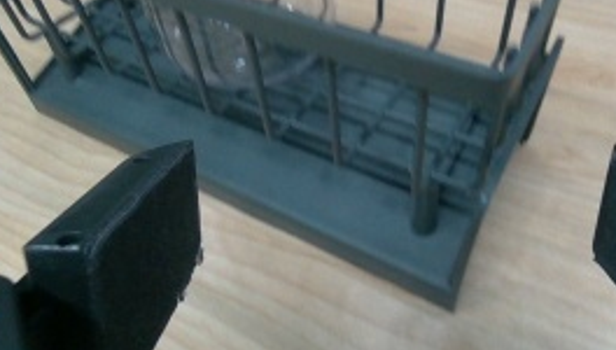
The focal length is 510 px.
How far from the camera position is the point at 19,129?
0.869 ft

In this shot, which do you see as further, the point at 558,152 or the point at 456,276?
the point at 558,152

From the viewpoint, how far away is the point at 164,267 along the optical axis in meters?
0.084

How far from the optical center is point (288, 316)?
0.185 meters

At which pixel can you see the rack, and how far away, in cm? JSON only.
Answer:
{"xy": [262, 169], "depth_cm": 20.9}

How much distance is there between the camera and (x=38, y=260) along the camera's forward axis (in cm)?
6.5

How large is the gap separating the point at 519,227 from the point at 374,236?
62mm

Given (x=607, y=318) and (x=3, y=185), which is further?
(x=3, y=185)

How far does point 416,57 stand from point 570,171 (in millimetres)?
138

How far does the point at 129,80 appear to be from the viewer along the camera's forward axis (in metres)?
0.250

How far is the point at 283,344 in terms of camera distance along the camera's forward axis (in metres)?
0.178

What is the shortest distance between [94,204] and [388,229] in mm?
126

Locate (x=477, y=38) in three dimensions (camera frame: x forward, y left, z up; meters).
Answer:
(0.279, -0.097, 0.078)

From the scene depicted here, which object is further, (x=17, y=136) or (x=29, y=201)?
(x=17, y=136)

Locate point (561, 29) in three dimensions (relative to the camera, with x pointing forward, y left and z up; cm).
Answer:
(27.9, -14.7, 8.5)

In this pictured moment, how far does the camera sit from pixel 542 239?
0.193 meters

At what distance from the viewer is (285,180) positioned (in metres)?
0.203

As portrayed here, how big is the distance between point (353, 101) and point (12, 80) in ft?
0.665
